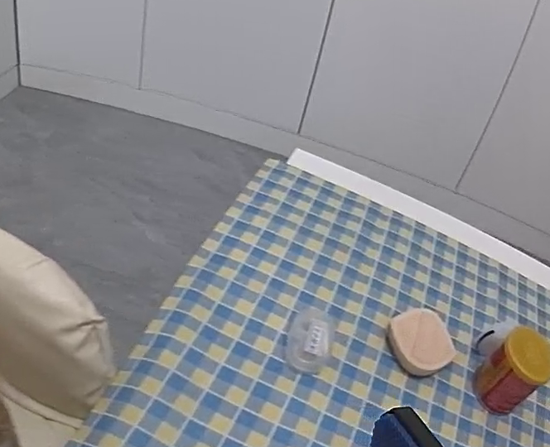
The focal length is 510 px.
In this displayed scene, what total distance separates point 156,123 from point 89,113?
20.3 cm

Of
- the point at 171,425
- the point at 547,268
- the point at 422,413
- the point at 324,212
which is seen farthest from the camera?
the point at 547,268

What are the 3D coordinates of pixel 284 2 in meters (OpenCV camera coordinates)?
(0.045, -0.539, 1.171)

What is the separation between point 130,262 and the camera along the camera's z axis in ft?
3.40

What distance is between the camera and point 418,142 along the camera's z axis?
1.32 m

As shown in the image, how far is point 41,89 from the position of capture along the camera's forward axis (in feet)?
4.80

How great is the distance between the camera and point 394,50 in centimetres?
118.7

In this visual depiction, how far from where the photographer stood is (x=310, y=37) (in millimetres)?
1214

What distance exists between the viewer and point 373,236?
544mm

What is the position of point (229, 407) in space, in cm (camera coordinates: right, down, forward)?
(-3.0, 13.5, 35.6)

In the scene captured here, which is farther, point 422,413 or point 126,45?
point 126,45

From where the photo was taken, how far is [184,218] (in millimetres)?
1170

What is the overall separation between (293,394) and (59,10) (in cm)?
132.7

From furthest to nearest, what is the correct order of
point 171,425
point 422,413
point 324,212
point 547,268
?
point 547,268 > point 324,212 > point 422,413 > point 171,425

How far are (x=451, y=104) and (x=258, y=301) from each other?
100.1cm

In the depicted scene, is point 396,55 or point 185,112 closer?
point 396,55

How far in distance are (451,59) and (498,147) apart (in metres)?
0.28

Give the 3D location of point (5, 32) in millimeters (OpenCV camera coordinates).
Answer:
(-768, -594, 1286)

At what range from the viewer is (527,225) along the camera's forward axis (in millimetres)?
1386

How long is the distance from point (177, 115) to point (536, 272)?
1112 mm

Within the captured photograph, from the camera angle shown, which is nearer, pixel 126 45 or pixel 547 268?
pixel 547 268

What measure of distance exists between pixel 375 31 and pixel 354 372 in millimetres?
978

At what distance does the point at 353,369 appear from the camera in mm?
410
